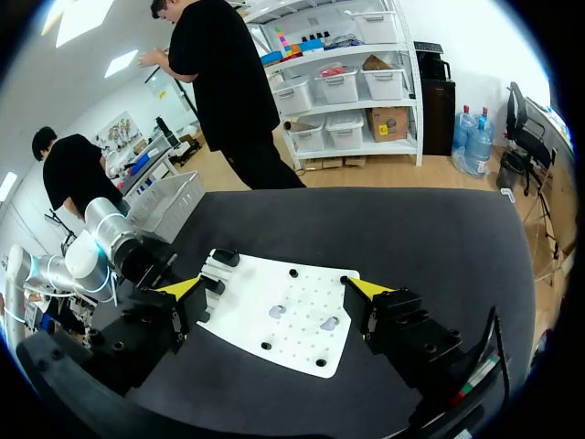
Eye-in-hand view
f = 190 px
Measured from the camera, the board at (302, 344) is 213mm away.
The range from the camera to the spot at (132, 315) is 48mm.
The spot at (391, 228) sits 281mm from the camera.
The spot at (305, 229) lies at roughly 351mm from the camera.
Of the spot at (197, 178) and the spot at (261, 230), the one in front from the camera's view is the spot at (261, 230).
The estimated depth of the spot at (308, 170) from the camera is 1798mm.
